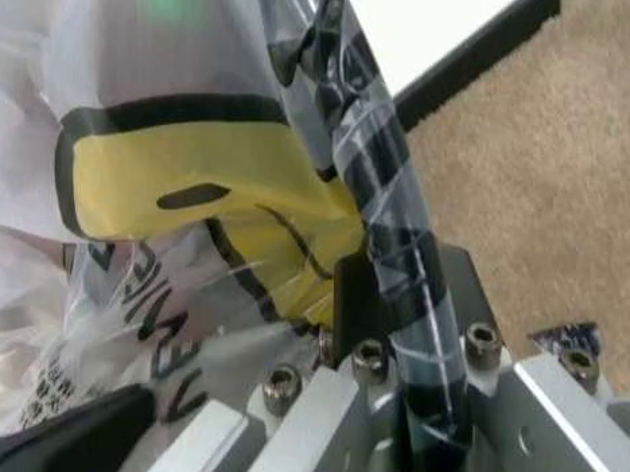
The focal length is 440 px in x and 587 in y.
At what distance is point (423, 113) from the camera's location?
564mm

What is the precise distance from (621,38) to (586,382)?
1.831 ft

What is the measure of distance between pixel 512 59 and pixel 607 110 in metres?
0.13

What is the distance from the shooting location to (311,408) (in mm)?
76

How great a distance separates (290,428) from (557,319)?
16.57 inches

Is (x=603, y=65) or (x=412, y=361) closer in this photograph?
(x=412, y=361)

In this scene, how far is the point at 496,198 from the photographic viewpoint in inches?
19.27

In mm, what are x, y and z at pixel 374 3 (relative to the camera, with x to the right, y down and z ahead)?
(65, -186, 463)

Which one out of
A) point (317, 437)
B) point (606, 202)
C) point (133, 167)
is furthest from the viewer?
point (606, 202)

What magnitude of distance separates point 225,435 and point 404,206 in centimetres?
4.3

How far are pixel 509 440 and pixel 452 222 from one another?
1.440 ft

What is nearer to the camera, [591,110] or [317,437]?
[317,437]

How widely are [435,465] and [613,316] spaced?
1.332 feet

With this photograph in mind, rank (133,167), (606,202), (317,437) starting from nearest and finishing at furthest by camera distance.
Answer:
1. (317,437)
2. (133,167)
3. (606,202)

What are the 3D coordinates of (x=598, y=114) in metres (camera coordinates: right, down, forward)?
(0.323, -0.104, 0.473)

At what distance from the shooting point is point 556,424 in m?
0.07

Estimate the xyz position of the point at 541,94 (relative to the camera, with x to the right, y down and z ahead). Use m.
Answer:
(0.278, -0.130, 0.514)

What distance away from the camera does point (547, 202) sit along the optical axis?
462 millimetres

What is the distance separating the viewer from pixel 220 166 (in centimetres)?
11.2

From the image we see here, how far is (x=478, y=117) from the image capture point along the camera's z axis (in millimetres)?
539

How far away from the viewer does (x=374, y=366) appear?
0.09 m

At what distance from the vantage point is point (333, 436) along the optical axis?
0.07 metres

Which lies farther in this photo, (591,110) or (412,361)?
(591,110)
